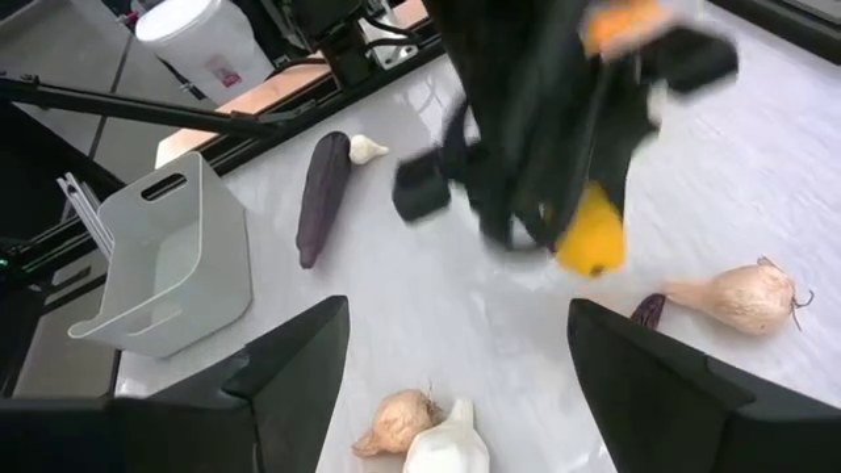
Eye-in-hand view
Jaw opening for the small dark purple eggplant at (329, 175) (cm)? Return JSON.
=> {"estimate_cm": 3.7}
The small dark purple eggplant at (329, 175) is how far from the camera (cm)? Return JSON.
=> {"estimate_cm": 44.4}
